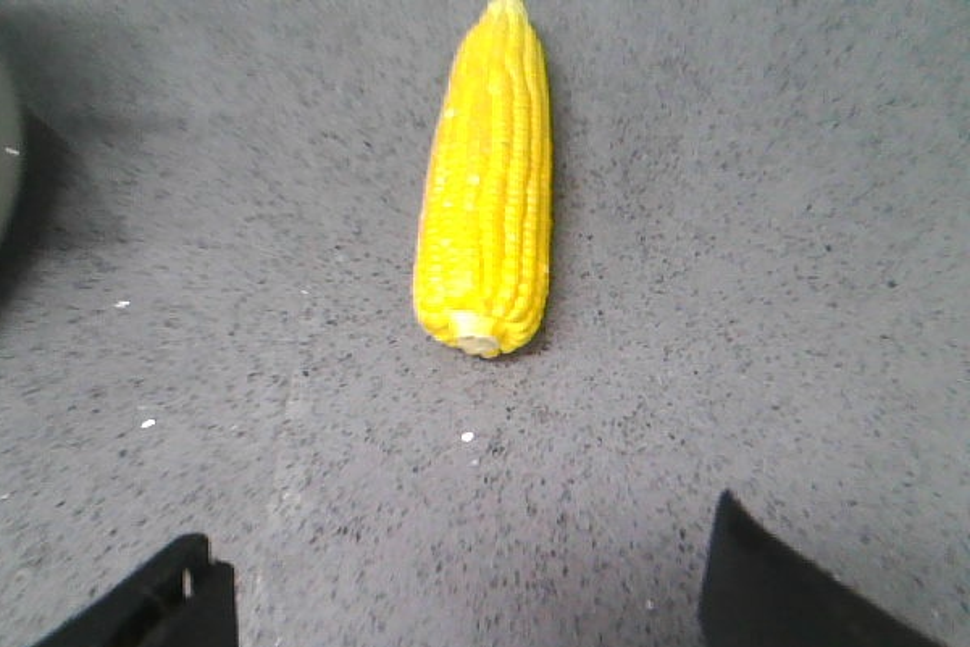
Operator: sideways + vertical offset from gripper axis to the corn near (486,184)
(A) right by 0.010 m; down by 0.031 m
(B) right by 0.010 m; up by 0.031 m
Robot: (B)
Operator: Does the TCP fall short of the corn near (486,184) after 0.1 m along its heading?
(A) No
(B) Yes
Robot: (B)
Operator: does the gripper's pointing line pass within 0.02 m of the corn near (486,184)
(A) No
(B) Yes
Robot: (A)
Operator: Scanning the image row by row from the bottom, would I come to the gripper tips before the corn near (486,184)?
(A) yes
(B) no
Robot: (A)
